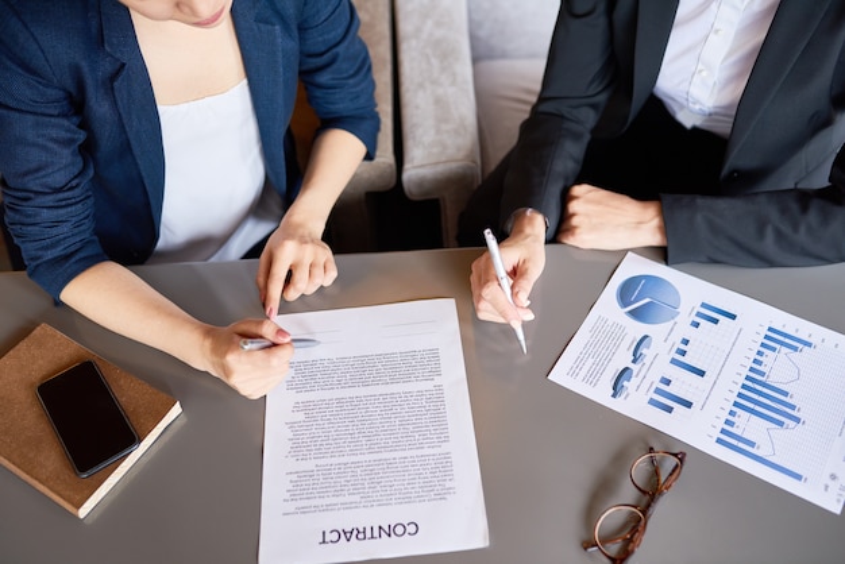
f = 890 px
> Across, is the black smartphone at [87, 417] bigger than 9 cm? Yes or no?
No.
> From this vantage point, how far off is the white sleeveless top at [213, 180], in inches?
45 in.
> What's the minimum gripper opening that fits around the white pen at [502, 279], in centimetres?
1 cm.
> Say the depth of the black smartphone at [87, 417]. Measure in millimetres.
900 mm.
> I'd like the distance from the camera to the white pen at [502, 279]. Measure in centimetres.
94 cm.
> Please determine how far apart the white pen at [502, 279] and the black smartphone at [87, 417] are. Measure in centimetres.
45 cm.
